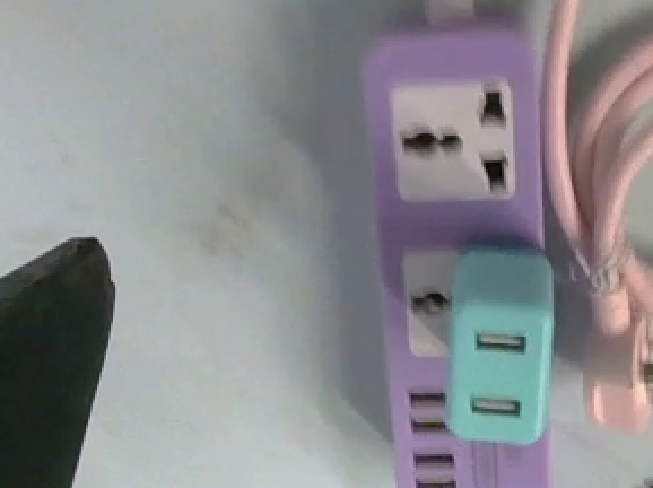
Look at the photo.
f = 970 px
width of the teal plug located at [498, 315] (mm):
25
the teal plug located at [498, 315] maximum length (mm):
52
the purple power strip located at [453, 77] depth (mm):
271
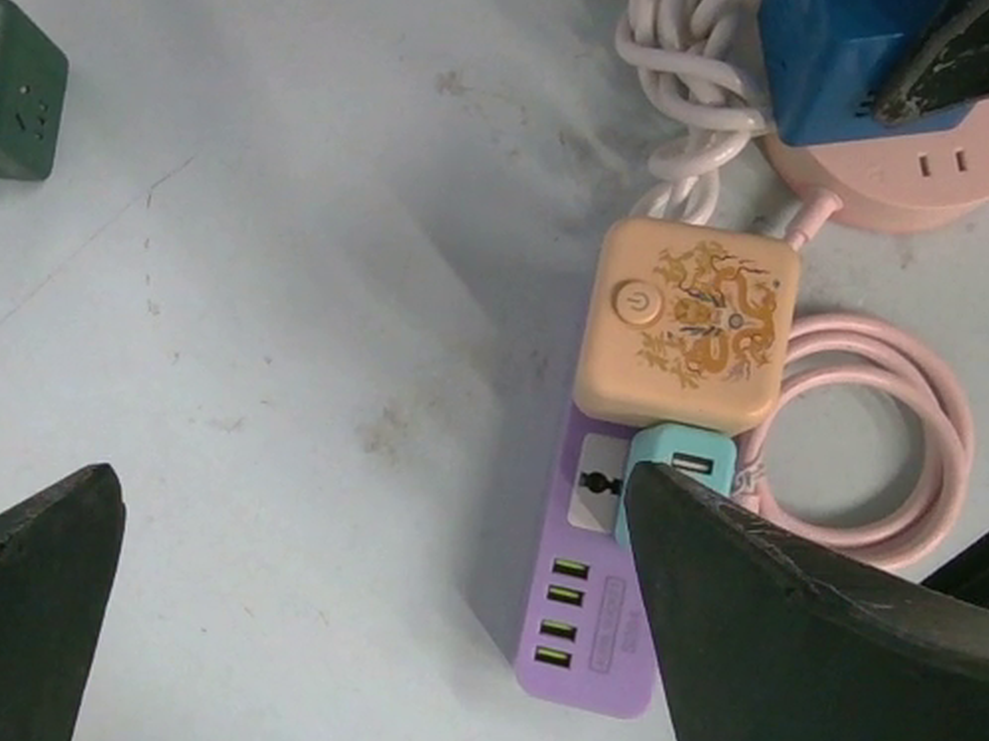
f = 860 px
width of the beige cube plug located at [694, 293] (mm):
55
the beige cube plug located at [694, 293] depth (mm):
248
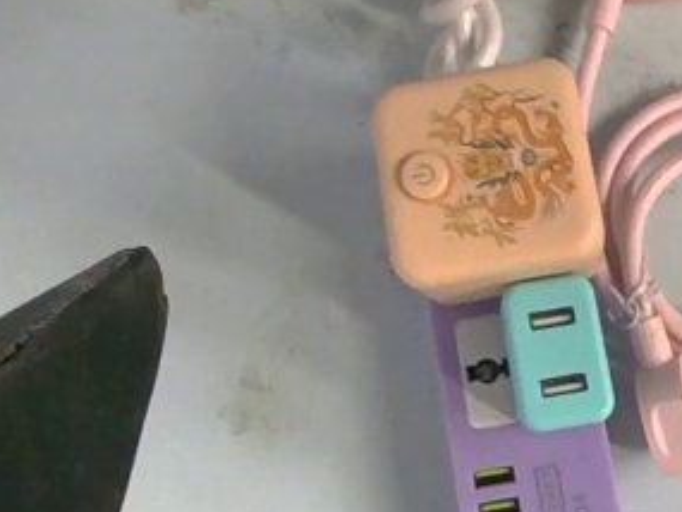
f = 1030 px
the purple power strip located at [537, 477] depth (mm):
313
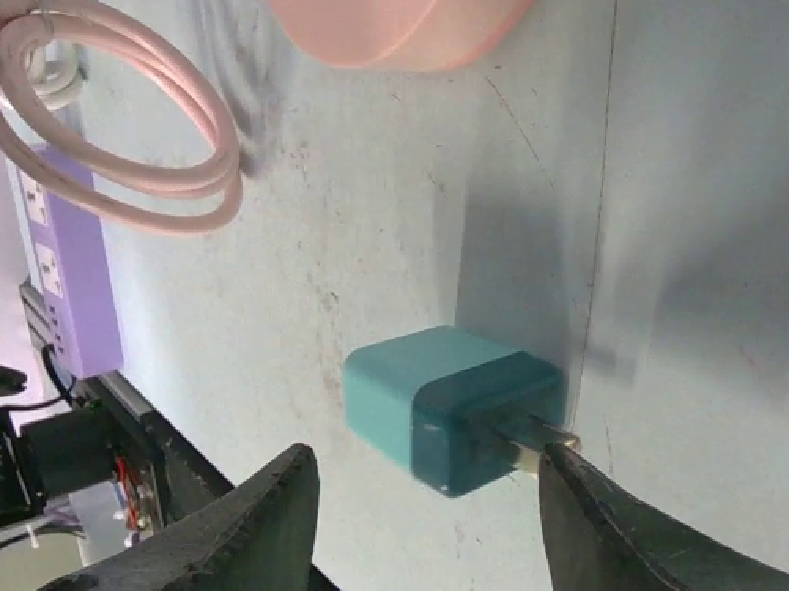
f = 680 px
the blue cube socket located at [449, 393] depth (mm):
160
